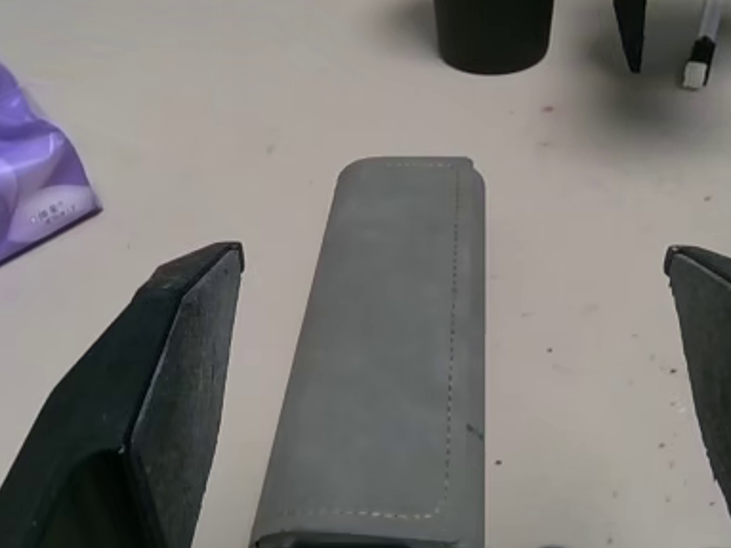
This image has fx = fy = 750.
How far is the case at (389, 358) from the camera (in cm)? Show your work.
Physical size ≈ 5.6 cm
Opposite edges: (294, 357), (483, 359)
Apparent size = √((483 − 294)² + (359 − 357)²) = 189 px
Depth = focal length × physical size ÷ apparent size = 750 × 5.6 ÷ 189 = 22.2 cm
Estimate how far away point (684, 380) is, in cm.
23.2
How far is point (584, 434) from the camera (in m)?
0.220
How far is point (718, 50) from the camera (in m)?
0.389
